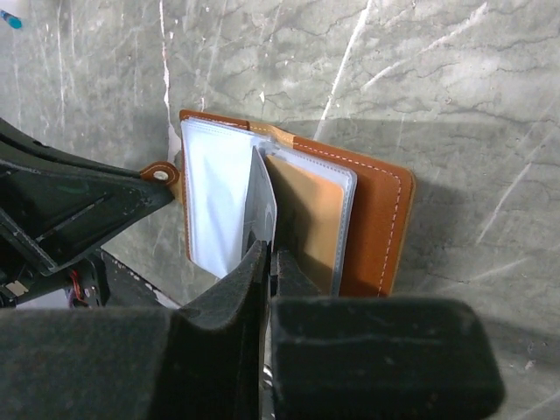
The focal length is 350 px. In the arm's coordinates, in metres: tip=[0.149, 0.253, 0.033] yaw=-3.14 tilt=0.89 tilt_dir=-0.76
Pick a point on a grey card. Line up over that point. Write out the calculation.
Grey card: at (259, 223)
Going straight down, the gripper lands at: (285, 243)
Error right in the picture ≈ -0.019 m
Error up in the picture ≈ 0.003 m
Picture right, in the arm's axes = (cos(yaw), sin(yaw)) = (cos(-3.14), sin(-3.14)) = (-1.000, -0.002)
Picture up, in the arm's axes = (-sin(yaw), cos(yaw)) = (0.002, -1.000)
Move = error right × picture right + error up × picture up = -0.019 × (-1.000, -0.002) + 0.003 × (0.002, -1.000) = (0.019, -0.003) m
New position = tip + move = (0.149, 0.253) + (0.019, -0.003) = (0.168, 0.250) m
Distance to move = √(0.019² + (-0.003)²) = 0.019 m
Already lined up (within 0.02 m)? 0.019 < 0.02, so yes
